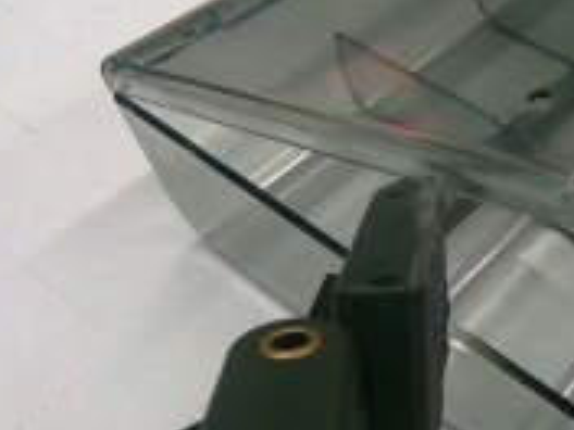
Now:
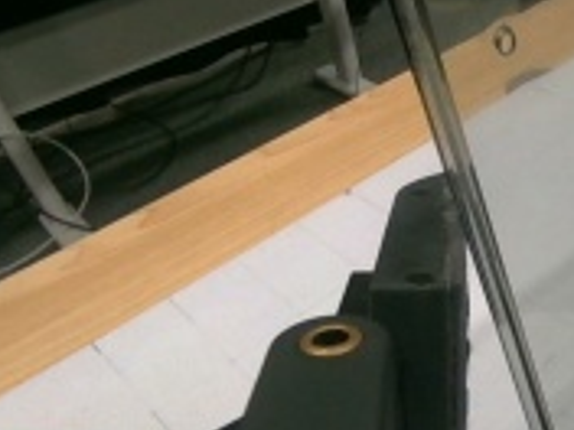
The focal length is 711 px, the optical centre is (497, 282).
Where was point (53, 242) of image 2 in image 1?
out of view
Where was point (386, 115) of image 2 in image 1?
out of view
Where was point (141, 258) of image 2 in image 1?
out of view
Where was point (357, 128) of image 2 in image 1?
out of view
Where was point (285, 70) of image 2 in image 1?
out of view
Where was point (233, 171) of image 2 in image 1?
out of view
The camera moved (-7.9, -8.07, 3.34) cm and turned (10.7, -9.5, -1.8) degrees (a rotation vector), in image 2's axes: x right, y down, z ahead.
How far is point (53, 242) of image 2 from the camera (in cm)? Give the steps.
Match in image 1: out of view, so can't triangulate
Depth ≈ 142.6 cm
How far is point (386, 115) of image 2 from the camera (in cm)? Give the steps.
Match in image 1: out of view, so can't triangulate
Depth ≈ 40.9 cm
